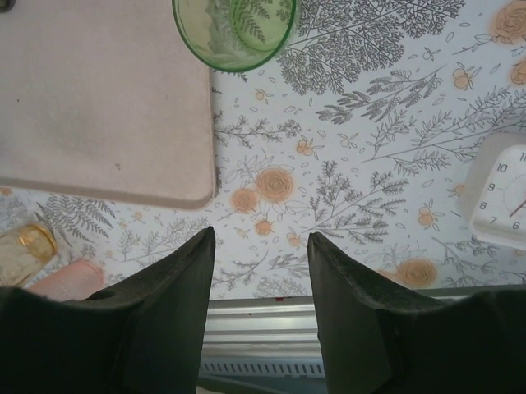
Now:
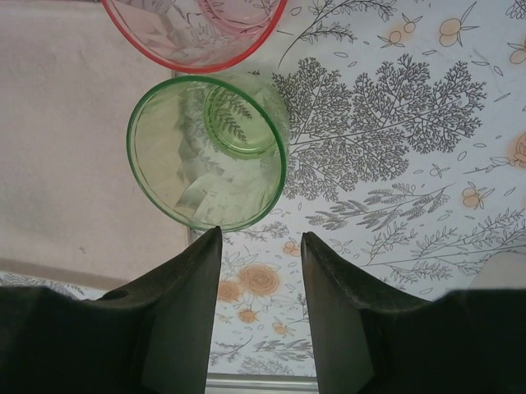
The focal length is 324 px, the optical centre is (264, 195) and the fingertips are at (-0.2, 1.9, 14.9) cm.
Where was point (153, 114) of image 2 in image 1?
out of view
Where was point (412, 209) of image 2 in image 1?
[409, 96]
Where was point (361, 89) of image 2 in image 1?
out of view
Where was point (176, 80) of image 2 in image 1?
out of view
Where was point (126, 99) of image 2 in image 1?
[165, 10]
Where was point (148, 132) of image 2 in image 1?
out of view
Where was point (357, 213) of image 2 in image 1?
[361, 104]
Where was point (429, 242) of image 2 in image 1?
[427, 129]
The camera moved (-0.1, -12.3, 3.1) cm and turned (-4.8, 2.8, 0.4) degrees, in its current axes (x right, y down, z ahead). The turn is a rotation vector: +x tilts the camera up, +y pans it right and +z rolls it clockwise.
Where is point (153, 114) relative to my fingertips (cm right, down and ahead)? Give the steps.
Match in image 1: out of view, so can't triangulate
Depth ~ 16.1 cm
Right of the camera = (x - centre x) * depth / focal length = (153 - 264) * 16.1 / 324 = -5.5 cm
Down from the camera = (y - centre y) * depth / focal length = (114 - 195) * 16.1 / 324 = -4.0 cm
Offset = (right, down, depth) - fingertips = (-5.5, -4.0, 16.1) - (-0.2, 1.9, 14.9) = (-5.3, -5.9, 1.2) cm
If I closed now, would that point be between the fingertips? no
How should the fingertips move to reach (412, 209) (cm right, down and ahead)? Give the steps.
Match in image 1: (409, 96)
Lens distortion: small
With the camera's turn undone = (409, 96) rotated by (4.8, -2.8, -0.4) degrees = (394, 67)
Disparity in y = 67 - 209 = -142 px
Pixels from centre = 67 - 195 = -128 px
Depth = (focal length * move down - pixels from centre * move ahead) / disparity = (324 * (-12.3) - (-128) * 3.1) / (-142) = (-3985.2 - (-396.8)) / (-142) = -3588.4 / (-142) = 25.3 cm
Right of the camera = (x - centre x) * depth / focal length = (412 - 264) * 25.3 / 324 = 11.6 cm
Down from the camera = (y - centre y) * depth / focal length = (209 - 195) * 25.3 / 324 = 1.1 cm
Offset = (right, down, depth) - fingertips = (11.6, 1.1, 25.3) - (-0.2, 1.9, 14.9) = (11.8, -0.8, 10.4) cm
If I closed now, would that point be between the fingertips? no
